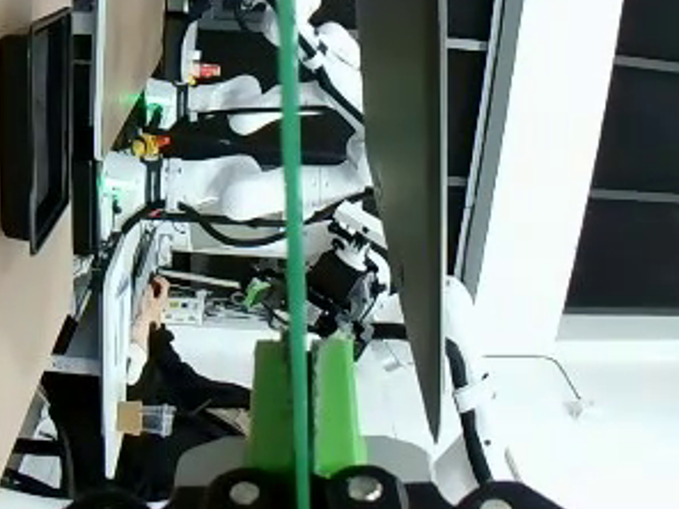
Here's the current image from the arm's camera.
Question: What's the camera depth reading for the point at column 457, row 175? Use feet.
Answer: 17.2

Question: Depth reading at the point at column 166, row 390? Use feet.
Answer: 8.7

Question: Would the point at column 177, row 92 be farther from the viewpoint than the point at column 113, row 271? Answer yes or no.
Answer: yes

